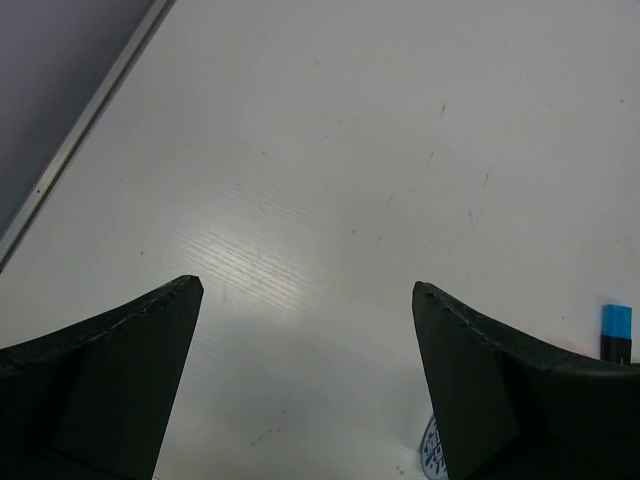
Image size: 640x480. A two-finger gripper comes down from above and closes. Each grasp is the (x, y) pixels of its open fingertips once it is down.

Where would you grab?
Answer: [[613, 370], [615, 295]]

